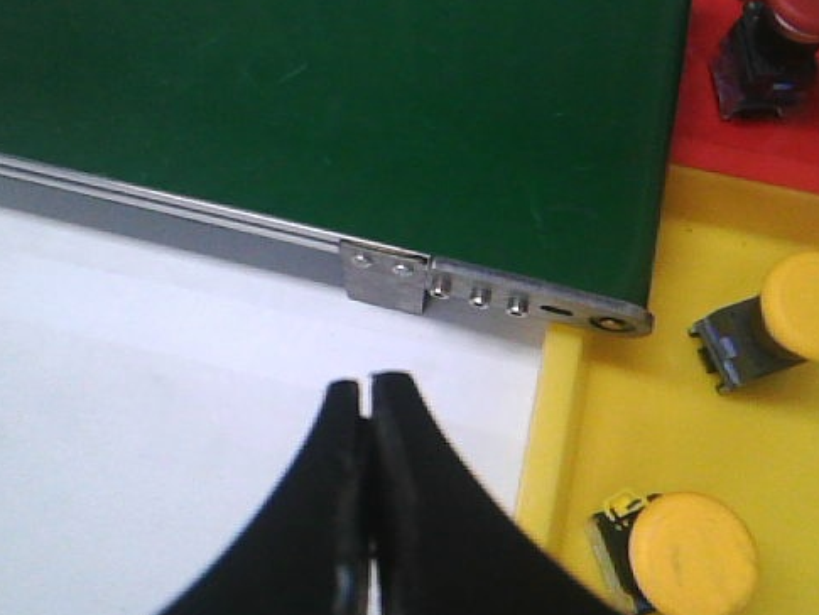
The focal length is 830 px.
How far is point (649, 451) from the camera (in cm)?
33.6
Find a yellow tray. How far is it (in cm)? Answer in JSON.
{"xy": [801, 450], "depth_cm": 33.4}
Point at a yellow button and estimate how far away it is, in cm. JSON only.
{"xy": [693, 555], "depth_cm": 25.3}
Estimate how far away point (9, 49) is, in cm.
33.4
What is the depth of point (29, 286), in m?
0.37
